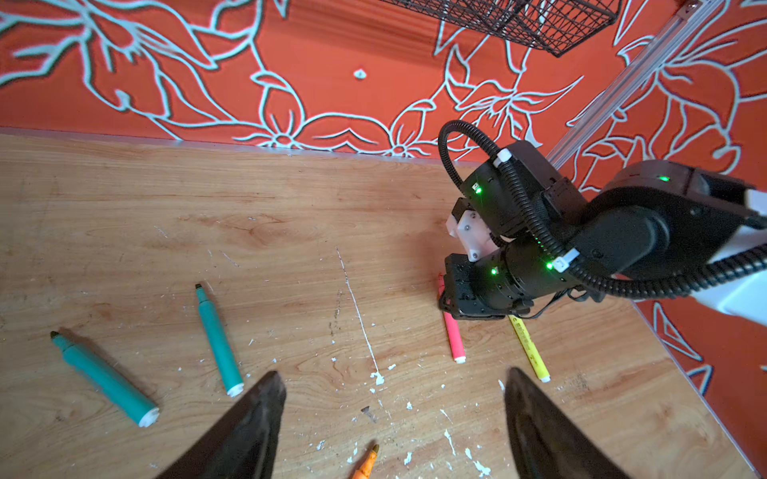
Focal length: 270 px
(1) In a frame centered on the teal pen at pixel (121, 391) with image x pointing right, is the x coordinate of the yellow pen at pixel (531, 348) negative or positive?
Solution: Positive
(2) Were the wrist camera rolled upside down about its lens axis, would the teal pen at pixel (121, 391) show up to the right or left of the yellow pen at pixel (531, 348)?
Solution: Right
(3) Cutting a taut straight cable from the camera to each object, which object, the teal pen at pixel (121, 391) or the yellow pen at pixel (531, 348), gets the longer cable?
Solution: The yellow pen
